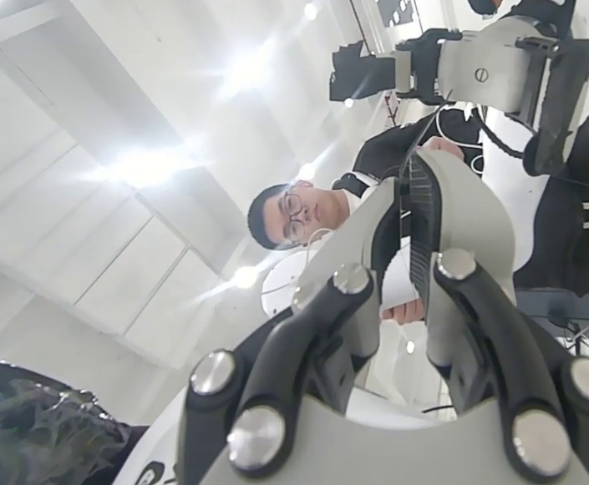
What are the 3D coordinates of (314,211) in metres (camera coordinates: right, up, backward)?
(0.061, 0.084, -0.996)

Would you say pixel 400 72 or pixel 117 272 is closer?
pixel 400 72

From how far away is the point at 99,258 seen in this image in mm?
4255

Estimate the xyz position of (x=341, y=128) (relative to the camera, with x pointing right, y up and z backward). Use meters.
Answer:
(0.767, 1.847, -5.902)

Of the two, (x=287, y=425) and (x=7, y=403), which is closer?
(x=287, y=425)

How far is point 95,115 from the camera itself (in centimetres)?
412.9

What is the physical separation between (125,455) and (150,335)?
4.28 meters

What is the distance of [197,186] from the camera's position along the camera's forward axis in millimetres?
4728

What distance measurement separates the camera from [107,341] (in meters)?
4.59

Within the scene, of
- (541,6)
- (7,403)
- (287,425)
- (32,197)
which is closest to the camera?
(287,425)

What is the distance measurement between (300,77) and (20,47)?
9.594 feet

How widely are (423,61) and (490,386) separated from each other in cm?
19.6

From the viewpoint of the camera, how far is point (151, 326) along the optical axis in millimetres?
4592

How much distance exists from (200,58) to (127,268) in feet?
7.88

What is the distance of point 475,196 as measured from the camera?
0.09m

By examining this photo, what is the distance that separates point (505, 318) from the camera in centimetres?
6.8

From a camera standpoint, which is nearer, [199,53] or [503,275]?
[503,275]

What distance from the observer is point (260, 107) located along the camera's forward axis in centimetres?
503.5

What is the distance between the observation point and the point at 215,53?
181.34 inches

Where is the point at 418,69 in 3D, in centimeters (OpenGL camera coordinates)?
(7.4, 10.5, -20.4)

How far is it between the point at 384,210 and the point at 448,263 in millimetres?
29

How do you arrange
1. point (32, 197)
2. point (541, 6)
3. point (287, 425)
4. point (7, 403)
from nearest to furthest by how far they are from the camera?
point (287, 425) < point (541, 6) < point (7, 403) < point (32, 197)

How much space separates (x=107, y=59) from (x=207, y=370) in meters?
4.66
